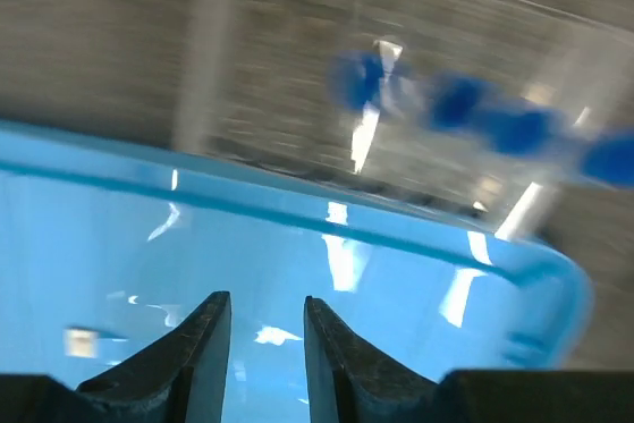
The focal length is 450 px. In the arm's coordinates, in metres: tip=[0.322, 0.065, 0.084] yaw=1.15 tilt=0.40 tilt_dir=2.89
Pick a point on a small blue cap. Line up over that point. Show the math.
Small blue cap: pixel (607, 163)
Going straight down, the gripper lands at: (275, 225)
Gap right in the image ≈ 0.084 m
Gap up in the image ≈ 0.055 m
Image right, in the arm's axes = (cos(yaw), sin(yaw)) = (cos(1.15), sin(1.15)) = (0.408, 0.913)
Image up, in the arm's axes = (-sin(yaw), cos(yaw)) = (-0.913, 0.408)
Move = gap right · image right + gap up · image up = 0.084 · (0.408, 0.913) + 0.055 · (-0.913, 0.408) = (-0.016, 0.099) m
Goal = tip + move = (0.322, 0.065) + (-0.016, 0.099) = (0.306, 0.164) m
Distance to move = √((-0.016)² + 0.099²) = 0.100 m
Already lined up (within 0.02 m)? 0.100 ≥ 0.02, so no
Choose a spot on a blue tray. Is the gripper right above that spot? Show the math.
Blue tray: pixel (48, 235)
Going straight down, the gripper lands at: (275, 225)
Gap right in the image ≈ -0.111 m
Gap up in the image ≈ -0.010 m
Image right, in the arm's axes = (cos(yaw), sin(yaw)) = (cos(1.15), sin(1.15)) = (0.408, 0.913)
Image up, in the arm's axes = (-sin(yaw), cos(yaw)) = (-0.913, 0.408)
Move = gap right · image right + gap up · image up = -0.111 · (0.408, 0.913) + (-0.010) · (-0.913, 0.408) = (-0.036, -0.105) m
Goal = tip + move = (0.322, 0.065) + (-0.036, -0.105) = (0.286, -0.040) m
Distance to move = √((-0.036)² + (-0.105)²) = 0.111 m
Lined up (within 0.02 m)? 0.111 ≥ 0.02, so no
